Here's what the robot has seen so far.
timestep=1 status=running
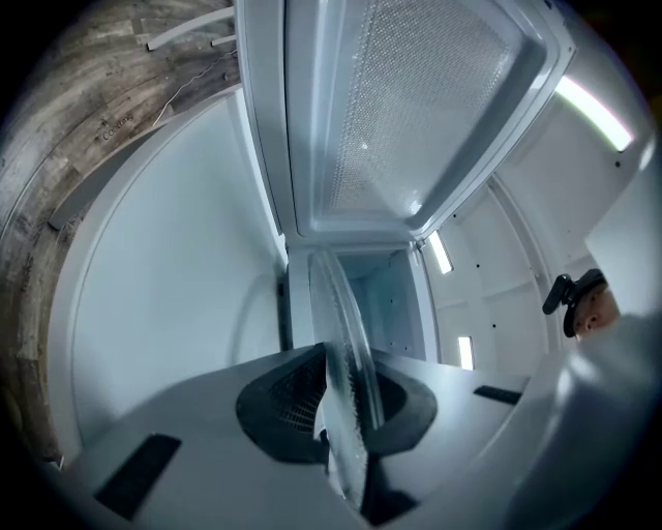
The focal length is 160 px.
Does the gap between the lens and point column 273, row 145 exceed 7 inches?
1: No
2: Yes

1: No

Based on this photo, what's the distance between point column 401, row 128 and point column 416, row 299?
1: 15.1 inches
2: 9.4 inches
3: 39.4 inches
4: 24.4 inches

2: 9.4 inches

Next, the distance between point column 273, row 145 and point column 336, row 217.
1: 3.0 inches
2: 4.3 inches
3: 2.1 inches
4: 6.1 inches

2: 4.3 inches

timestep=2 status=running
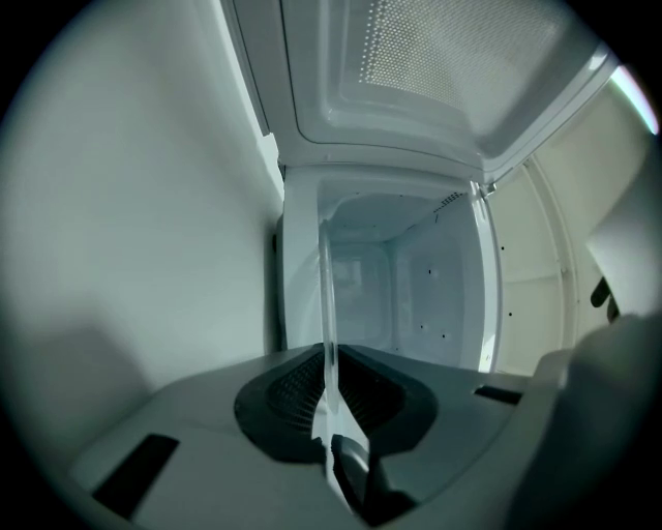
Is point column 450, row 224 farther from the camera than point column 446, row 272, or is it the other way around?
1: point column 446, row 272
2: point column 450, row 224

1: point column 446, row 272

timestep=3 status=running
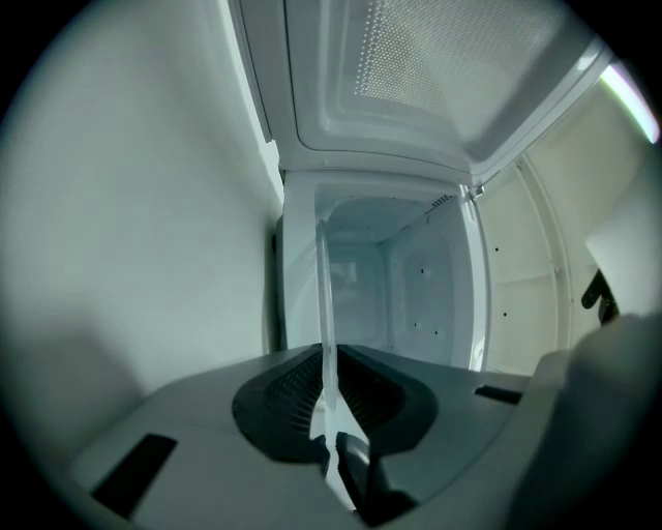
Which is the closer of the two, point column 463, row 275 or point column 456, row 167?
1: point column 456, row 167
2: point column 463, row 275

1: point column 456, row 167

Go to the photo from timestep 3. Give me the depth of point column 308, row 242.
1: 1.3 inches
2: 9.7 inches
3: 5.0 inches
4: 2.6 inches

3: 5.0 inches

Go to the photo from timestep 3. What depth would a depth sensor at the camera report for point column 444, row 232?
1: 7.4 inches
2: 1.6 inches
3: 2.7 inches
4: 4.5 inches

1: 7.4 inches

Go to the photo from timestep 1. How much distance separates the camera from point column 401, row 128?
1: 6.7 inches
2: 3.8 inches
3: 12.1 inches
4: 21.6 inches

2: 3.8 inches

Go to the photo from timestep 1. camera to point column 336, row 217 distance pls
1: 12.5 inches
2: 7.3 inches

2: 7.3 inches

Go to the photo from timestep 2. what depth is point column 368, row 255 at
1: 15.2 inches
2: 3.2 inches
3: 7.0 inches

1: 15.2 inches

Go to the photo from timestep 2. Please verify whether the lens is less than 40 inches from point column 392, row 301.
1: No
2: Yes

2: Yes

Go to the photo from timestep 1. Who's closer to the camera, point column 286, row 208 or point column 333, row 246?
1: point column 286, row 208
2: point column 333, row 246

1: point column 286, row 208

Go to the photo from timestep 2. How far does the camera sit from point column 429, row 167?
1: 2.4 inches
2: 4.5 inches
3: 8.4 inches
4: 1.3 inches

2: 4.5 inches

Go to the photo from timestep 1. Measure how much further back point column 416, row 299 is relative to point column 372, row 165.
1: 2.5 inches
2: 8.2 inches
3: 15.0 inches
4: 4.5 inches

4: 4.5 inches

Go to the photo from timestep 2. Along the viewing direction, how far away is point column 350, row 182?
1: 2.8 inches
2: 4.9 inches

2: 4.9 inches

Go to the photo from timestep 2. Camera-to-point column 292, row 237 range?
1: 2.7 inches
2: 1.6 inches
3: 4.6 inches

3: 4.6 inches

